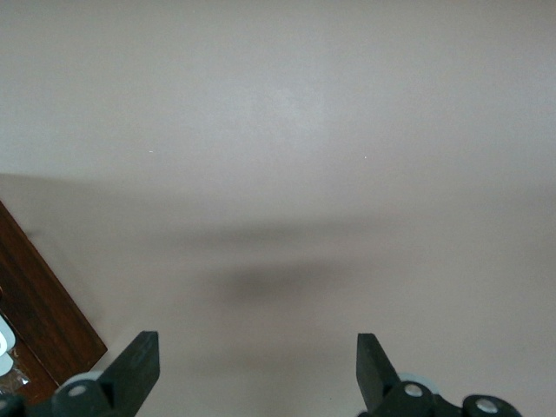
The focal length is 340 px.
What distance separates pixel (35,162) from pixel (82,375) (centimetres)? 33.5 cm
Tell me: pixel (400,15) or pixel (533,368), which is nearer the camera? pixel (400,15)
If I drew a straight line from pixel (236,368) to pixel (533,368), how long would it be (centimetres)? 53.2 cm
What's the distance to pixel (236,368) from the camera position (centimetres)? 59.8 cm
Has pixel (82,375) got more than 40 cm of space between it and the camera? yes
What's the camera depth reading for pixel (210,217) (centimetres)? 54.4 cm
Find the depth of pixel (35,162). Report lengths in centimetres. 52.6 cm
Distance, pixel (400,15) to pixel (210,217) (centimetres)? 41.5 cm
